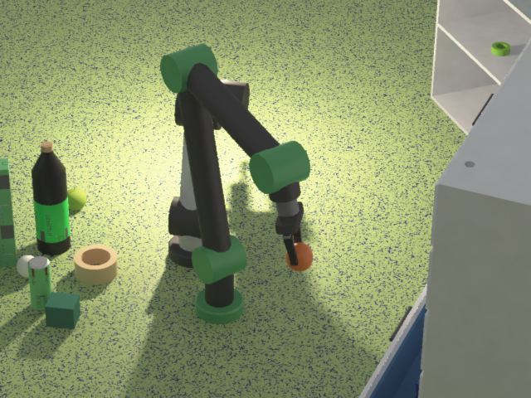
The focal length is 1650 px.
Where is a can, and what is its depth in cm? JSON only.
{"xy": [39, 282], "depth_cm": 404.0}
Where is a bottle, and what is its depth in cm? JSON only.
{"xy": [51, 202], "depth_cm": 420.5}
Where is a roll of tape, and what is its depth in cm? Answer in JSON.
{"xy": [95, 271], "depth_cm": 416.4}
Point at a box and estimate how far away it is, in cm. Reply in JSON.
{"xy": [62, 310], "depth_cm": 400.4}
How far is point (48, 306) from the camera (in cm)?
400.7
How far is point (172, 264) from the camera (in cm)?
426.4
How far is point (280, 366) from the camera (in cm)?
391.8
